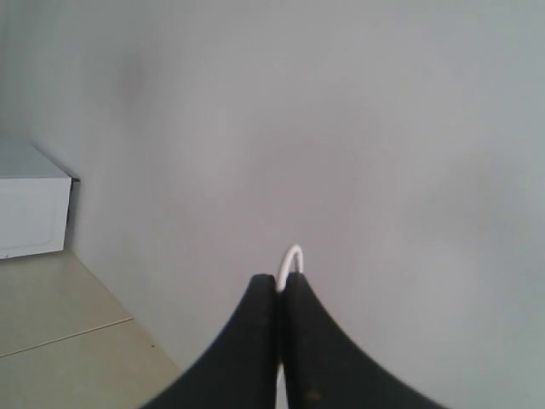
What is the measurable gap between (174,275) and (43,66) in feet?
2.912

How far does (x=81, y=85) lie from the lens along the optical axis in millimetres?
1200

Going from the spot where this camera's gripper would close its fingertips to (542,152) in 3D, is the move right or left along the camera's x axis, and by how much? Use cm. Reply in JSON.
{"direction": "right", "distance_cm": 28.7}

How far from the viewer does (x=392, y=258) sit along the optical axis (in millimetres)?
577

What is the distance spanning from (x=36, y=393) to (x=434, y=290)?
2.544ft

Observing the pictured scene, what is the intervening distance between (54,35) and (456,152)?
125.7 centimetres

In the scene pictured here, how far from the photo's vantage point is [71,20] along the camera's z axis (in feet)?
3.979

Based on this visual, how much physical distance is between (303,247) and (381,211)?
15.6 cm

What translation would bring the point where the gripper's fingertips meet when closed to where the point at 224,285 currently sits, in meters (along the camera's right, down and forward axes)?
(-0.095, 0.160, 0.714)

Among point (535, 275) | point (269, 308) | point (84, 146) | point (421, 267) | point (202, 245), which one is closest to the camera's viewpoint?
point (269, 308)

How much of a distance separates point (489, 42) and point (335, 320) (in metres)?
0.434

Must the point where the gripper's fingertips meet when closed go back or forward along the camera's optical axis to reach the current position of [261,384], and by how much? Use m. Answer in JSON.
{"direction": "back", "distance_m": 0.051}

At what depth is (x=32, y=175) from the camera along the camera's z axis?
1.208 meters

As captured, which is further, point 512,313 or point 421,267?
point 421,267

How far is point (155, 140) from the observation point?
967mm

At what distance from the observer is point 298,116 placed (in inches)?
26.52

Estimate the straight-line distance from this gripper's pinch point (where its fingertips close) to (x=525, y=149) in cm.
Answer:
44.5

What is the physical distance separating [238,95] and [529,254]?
20.31 inches

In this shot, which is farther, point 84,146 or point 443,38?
point 84,146

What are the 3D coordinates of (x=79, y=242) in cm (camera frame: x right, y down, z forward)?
(-59.0, 16.7, 130.1)

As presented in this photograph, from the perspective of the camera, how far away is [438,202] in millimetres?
530

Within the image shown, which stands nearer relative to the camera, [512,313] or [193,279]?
[512,313]

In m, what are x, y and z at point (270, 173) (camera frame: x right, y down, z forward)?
(-0.002, -0.026, 0.724)

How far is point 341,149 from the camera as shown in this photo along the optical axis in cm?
62.1

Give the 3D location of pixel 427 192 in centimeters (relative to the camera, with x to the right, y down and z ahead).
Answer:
(19.9, 0.5, 53.8)

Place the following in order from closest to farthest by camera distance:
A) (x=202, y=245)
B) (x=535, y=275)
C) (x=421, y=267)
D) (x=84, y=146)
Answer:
(x=535, y=275) → (x=421, y=267) → (x=202, y=245) → (x=84, y=146)

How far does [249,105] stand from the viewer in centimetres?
75.0
